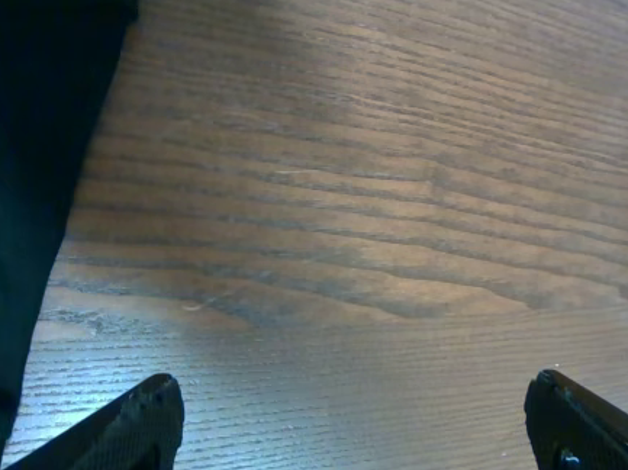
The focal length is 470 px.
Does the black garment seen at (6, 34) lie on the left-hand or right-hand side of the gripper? Left
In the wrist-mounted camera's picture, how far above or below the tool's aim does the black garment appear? Up: 62 millimetres
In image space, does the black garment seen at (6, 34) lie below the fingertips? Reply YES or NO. NO
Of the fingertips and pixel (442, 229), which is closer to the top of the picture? Pixel (442, 229)
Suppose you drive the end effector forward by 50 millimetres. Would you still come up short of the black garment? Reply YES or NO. YES
